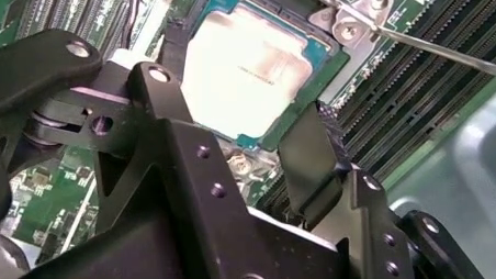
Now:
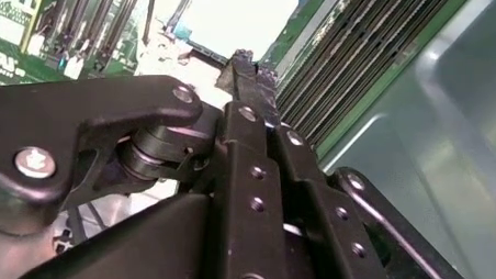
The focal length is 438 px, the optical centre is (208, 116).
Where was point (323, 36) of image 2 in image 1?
[341, 107]
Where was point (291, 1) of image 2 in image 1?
[302, 68]
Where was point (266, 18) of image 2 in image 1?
[270, 89]
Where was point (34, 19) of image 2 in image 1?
out of view
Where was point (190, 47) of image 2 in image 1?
hidden
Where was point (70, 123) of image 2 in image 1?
on the gripper
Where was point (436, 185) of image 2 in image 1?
out of view
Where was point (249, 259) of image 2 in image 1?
on the gripper
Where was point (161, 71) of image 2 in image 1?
hidden
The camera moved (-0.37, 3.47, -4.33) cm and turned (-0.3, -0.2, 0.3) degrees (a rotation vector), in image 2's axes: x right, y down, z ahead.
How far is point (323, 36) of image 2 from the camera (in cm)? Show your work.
Match in image 1: (341, 107)
Lens distortion: small
With the camera's turn undone = (341, 107) rotated by (0.3, 0.2, -0.3) degrees = (343, 104)
Disparity in y = 104 - 36 = 68 px
Pixels from centre = 104 - 116 = -12 px
Depth = (focal length · move down - pixels from centre · move ahead) / disparity = (438 · 3.47 - (-12) · (-4.33)) / 68 = (1519.86 - 51.96) / 68 = 1467.9 / 68 = 21.6 cm
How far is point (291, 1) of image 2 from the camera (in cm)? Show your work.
Match in image 1: (302, 68)
Lens distortion: small
With the camera's turn undone = (302, 68) rotated by (0.3, 0.2, -0.3) degrees = (303, 65)
Disparity in y = 65 - 1 = 64 px
Pixels from centre = 65 - 116 = -51 px
Depth = (focal length · move down - pixels from centre · move ahead) / disparity = (438 · 3.47 - (-51) · (-4.33)) / 64 = (1519.86 - 220.83) / 64 = 1299.03 / 64 = 20.3 cm
